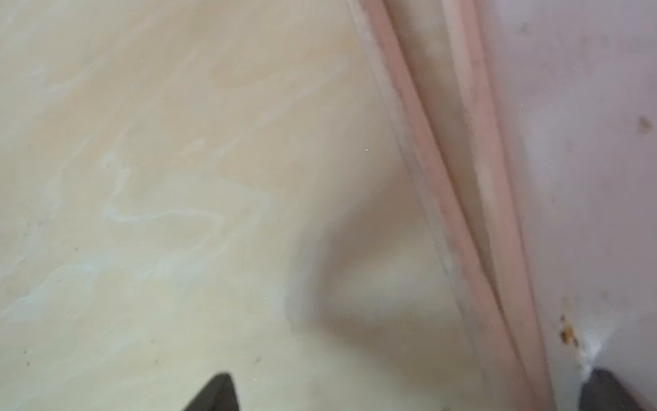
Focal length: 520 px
Query: the camera and the spot at pixel (626, 302) more than 2 inches apart?
Result: yep
Query: Between the spot at pixel (372, 139) and the spot at pixel (129, 216), what's closest to the camera?
Result: spot at pixel (372, 139)
Query: Between the spot at pixel (461, 150) and the spot at pixel (78, 118), which is at greater depth?
Result: spot at pixel (78, 118)
